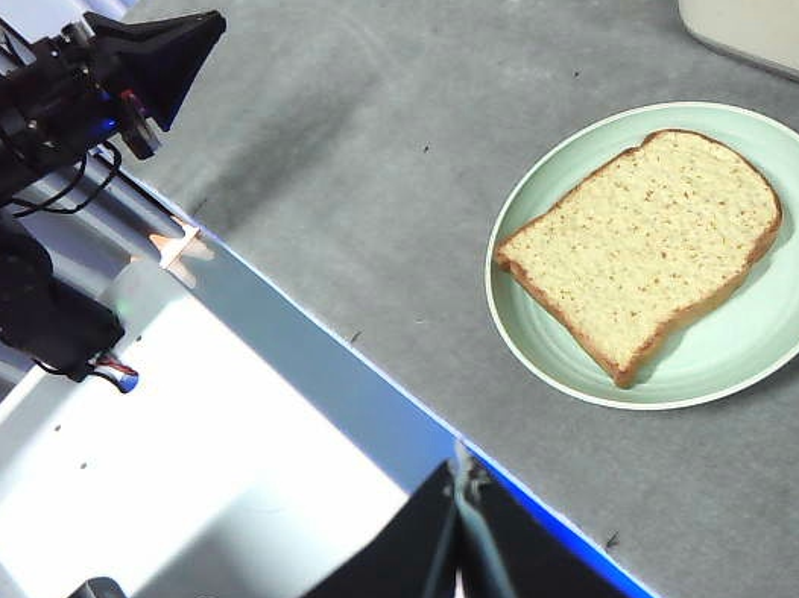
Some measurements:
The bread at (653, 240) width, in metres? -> 0.14 metres.
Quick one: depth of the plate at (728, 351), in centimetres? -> 36 centimetres.
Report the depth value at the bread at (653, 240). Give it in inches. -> 15 inches.
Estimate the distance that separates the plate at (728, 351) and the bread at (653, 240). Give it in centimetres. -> 7 centimetres.
